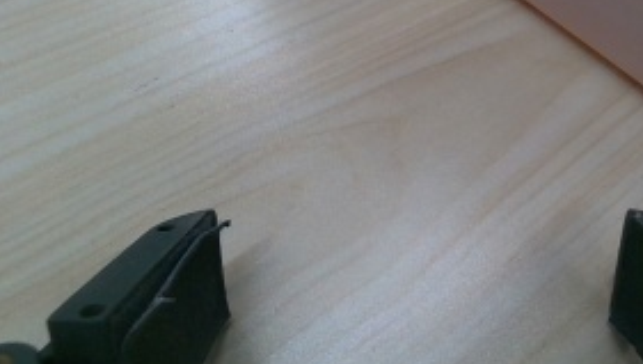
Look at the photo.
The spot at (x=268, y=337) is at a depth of 10.0 cm.
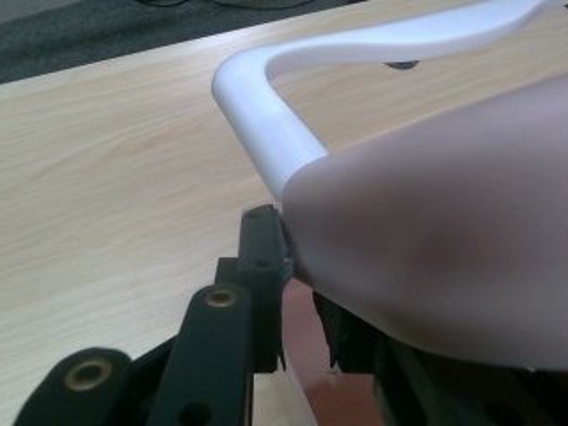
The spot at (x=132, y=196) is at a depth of 32.2 cm.
